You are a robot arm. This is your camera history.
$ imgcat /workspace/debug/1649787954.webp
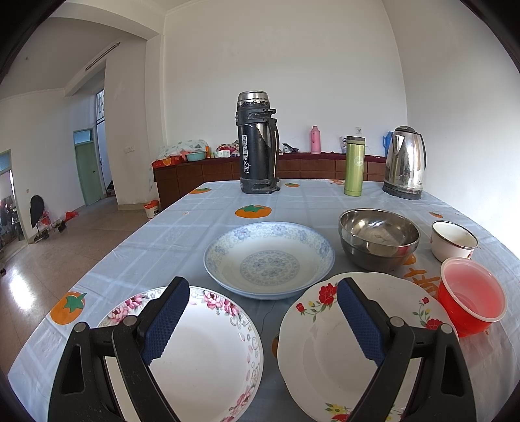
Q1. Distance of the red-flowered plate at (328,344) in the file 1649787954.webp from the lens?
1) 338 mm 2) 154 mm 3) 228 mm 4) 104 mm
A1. 2)

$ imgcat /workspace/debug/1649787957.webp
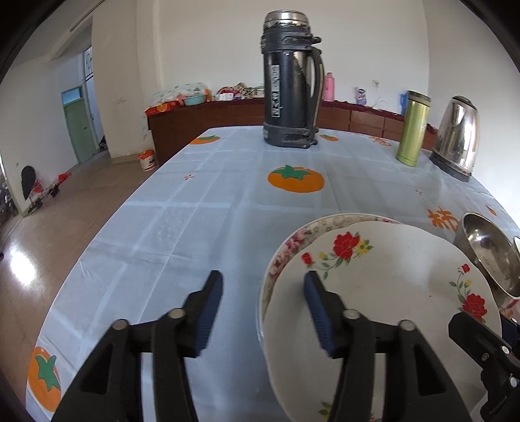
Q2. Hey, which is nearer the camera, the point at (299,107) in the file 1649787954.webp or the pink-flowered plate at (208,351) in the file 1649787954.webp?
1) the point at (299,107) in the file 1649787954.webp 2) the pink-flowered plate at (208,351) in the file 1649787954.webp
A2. 2)

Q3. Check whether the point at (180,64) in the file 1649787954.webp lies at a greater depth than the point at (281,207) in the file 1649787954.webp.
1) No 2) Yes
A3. 2)

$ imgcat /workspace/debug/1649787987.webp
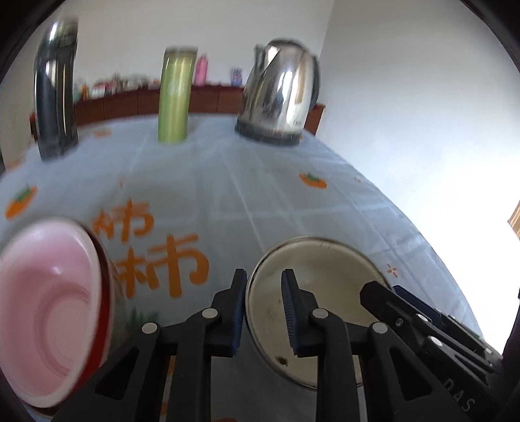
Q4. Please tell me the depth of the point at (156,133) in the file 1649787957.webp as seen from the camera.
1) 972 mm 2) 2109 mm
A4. 2)

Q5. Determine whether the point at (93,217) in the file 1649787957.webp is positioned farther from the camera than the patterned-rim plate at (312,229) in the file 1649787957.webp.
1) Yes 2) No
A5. 1)

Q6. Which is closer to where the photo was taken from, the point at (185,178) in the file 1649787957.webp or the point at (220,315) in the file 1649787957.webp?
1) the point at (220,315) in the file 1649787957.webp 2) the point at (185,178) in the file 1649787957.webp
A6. 1)

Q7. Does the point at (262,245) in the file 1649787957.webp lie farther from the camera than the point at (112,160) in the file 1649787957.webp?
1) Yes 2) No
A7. 2)

